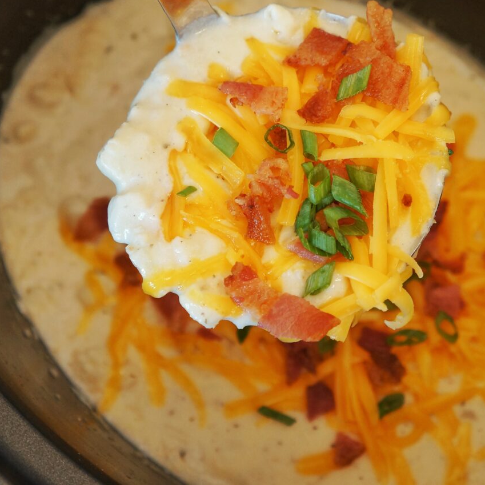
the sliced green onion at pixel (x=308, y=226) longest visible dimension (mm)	14
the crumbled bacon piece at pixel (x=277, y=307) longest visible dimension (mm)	30
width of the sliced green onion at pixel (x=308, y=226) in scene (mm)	6
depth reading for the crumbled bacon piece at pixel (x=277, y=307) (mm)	231
